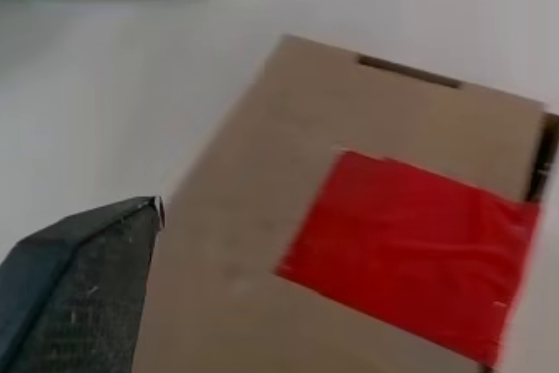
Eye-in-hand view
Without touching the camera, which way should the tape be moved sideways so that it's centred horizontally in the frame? Left
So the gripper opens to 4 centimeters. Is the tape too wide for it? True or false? True
